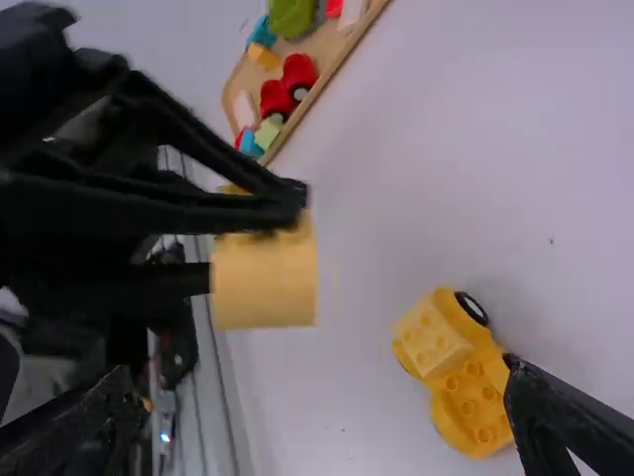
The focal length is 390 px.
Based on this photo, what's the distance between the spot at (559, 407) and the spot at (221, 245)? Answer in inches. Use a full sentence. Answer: The spot at (559, 407) and the spot at (221, 245) sit about 3.8 inches from each other.
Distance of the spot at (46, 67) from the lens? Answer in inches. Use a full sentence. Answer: The spot at (46, 67) appears at a camera distance of 4.8 inches.
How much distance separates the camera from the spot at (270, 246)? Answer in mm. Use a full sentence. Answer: The camera sees the spot at (270, 246) at a depth of 122 millimetres.
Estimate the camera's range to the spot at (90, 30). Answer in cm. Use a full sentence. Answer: Relative to the camera, the spot at (90, 30) sits at a depth of 82.0 centimetres.
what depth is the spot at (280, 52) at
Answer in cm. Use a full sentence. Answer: Along the camera's viewing axis, the spot at (280, 52) is 58.1 centimetres out.
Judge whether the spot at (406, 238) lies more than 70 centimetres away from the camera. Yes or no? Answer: No.
